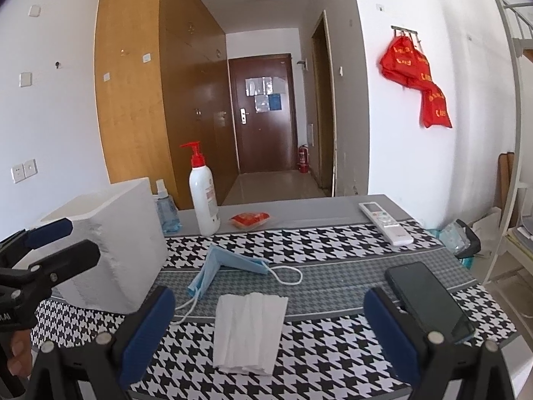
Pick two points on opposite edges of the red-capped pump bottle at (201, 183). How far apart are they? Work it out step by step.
Physical size: about 19.8 cm
Edges: (193, 141), (211, 235)
Size in the image = sqrt((211 - 193)^2 + (235 - 141)^2) = 96 px
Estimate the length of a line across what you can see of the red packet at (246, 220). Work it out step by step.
Physical size: about 8.3 cm
Edges: (230, 221), (267, 220)
Size in the image = sqrt((267 - 230)^2 + (221 - 220)^2) = 37 px
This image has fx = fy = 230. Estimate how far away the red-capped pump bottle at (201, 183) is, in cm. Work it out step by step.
Depth = focal length * physical size / size in the image = 230 * 19.8 / 96 = 47.4 cm
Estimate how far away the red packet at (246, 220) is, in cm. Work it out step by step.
Depth = focal length * physical size / size in the image = 230 * 8.3 / 37 = 51.6 cm
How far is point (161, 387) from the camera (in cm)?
18.5
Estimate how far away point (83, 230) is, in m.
0.220
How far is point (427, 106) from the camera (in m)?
1.056
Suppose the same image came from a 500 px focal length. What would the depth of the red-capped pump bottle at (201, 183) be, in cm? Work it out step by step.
Depth = focal length * physical size / size in the image = 500 * 19.8 / 96 = 103.1 cm
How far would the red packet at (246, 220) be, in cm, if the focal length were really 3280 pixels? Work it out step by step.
Depth = focal length * physical size / size in the image = 3280 * 8.3 / 37 = 735.8 cm
